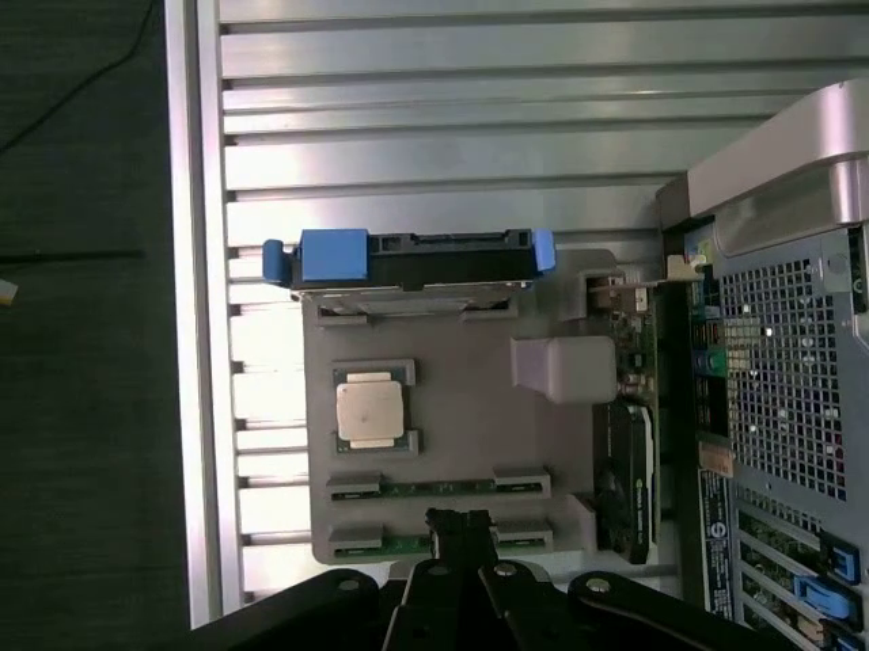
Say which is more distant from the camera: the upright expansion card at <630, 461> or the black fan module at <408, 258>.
the upright expansion card
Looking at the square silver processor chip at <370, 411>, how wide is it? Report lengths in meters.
0.044 meters
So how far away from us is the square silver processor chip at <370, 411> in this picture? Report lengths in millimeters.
351 millimeters
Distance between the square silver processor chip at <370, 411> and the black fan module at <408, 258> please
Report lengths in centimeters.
15.8 centimeters
